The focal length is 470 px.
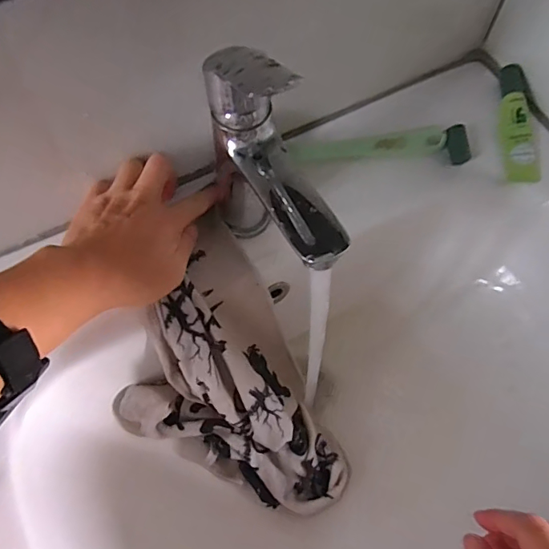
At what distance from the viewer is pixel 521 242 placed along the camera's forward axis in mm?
498

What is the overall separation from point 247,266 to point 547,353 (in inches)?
12.13

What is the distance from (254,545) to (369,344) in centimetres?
24.2

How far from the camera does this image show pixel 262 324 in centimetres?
43.2

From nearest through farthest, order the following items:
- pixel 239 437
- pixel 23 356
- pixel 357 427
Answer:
pixel 23 356, pixel 239 437, pixel 357 427

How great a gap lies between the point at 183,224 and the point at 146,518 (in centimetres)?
26.8

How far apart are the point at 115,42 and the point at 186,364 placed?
0.831 ft

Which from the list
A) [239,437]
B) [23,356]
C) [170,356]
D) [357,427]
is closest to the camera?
[23,356]

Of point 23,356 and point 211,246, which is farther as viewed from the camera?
point 211,246

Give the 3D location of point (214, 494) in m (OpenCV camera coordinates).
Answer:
(-0.060, 0.218, 0.430)

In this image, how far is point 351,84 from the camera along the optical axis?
0.538 meters

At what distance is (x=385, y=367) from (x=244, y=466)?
0.192m

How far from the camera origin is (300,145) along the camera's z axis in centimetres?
46.7

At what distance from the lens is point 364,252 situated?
0.506 meters

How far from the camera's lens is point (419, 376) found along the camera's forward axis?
1.697 feet

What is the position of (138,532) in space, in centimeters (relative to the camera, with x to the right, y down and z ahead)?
(-12.4, 23.4, 38.5)

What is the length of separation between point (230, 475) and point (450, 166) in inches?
14.48

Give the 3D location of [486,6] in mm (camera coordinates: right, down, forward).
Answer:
(190, -238, 493)

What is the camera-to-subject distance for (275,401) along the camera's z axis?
0.415 meters

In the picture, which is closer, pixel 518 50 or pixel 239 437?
pixel 239 437

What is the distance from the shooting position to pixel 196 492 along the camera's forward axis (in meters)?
0.428

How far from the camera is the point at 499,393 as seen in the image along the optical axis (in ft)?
1.604
